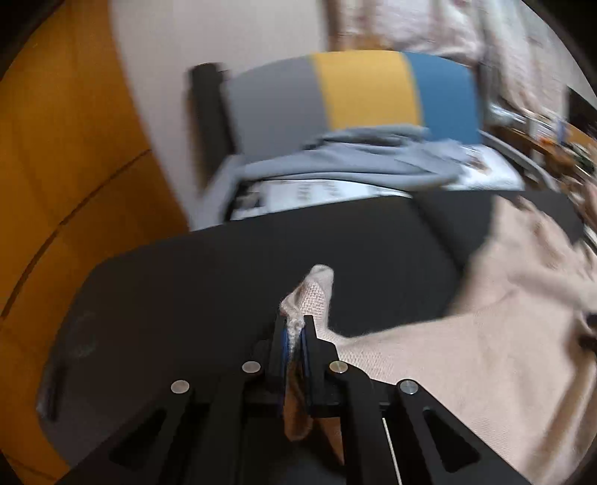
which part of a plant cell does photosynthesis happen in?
the chloroplast
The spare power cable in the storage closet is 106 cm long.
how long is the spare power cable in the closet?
The spare power cable is 106 cm long.
Work out whether the spot at (443, 247) or the dark table at (179, 298) is the more distant one. Tell me briefly.
Probably the dark table at (179, 298).
depth from camera for the spot at (410, 275)
Give it in mm. A rough figure will do. Tell me briefly.
Looks like 273 mm.
How far from the spot at (278, 293) is the dark table at (179, 298) in mm? A rough figure will do. Answer in a sentence.
They're about 168 mm apart.
Which is the more distant of the spot at (278, 293) and the spot at (218, 266)? Tell me briefly.
Probably the spot at (218, 266).
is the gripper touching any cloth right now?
yes, it's pinching some
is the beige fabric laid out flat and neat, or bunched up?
bunched up and wrinkled
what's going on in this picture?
A black two-fingered gripper is holding a piece of beige knit fabric over a dark surface, with a striped chair with clothes on it behind.
